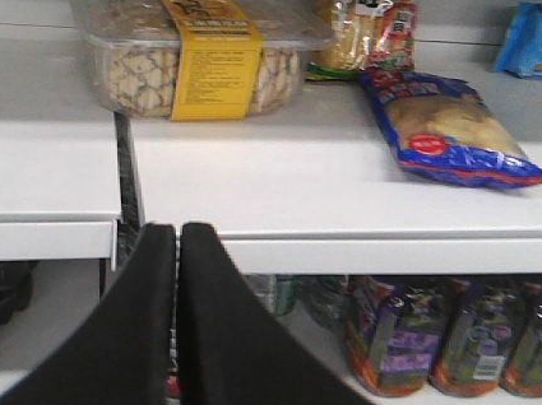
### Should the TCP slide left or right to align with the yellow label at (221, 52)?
Right.

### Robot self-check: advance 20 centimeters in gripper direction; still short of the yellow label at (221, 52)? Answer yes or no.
yes

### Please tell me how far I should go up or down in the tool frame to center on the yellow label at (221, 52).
Down: 8.1 centimeters.

